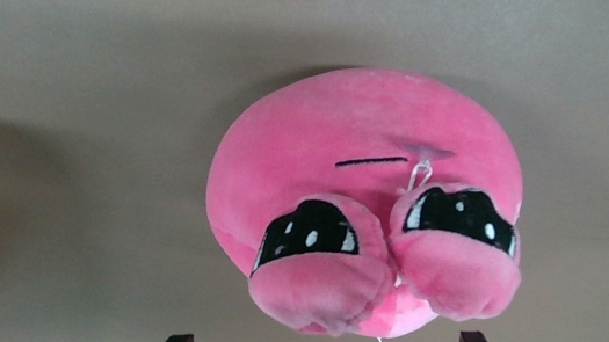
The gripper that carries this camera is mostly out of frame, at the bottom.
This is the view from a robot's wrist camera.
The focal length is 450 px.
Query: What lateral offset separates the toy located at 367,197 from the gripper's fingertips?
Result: Right by 1.5 centimetres.
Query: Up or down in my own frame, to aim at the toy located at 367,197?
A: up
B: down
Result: A
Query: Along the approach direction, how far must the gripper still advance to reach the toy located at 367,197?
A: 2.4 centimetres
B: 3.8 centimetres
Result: B
